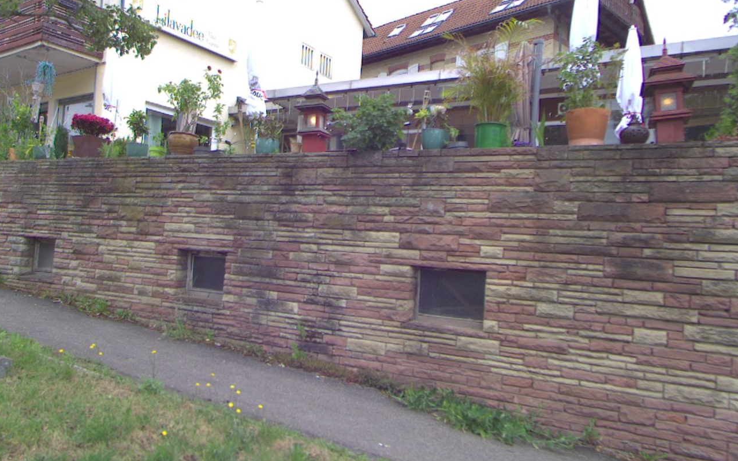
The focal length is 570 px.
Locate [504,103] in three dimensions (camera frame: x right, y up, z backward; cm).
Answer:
(133, 121, -578)

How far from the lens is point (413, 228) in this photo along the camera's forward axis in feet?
18.8

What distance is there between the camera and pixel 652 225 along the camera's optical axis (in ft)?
16.2

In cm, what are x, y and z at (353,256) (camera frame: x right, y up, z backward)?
(-17, -26, -596)

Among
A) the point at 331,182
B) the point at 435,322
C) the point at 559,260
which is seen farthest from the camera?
the point at 331,182

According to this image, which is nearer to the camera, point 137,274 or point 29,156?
point 137,274

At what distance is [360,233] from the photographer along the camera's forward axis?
598 cm

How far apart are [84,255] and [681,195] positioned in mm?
6957

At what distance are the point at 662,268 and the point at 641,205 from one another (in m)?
0.52

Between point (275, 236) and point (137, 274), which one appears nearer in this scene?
point (275, 236)

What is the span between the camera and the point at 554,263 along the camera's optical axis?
5200 mm

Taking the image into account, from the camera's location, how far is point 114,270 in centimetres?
725

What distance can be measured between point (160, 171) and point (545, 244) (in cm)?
474

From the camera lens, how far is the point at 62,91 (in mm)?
12696

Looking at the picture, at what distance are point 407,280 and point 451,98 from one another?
177 centimetres

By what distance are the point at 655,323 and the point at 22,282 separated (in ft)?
26.4

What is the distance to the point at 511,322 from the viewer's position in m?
5.31

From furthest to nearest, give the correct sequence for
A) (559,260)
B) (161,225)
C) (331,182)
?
1. (161,225)
2. (331,182)
3. (559,260)

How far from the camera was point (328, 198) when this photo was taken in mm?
6143

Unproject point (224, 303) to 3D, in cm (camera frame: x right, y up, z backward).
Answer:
(-169, -82, -654)

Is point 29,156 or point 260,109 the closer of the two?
point 260,109

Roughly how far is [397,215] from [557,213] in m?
1.51

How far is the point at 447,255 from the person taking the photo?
558 centimetres
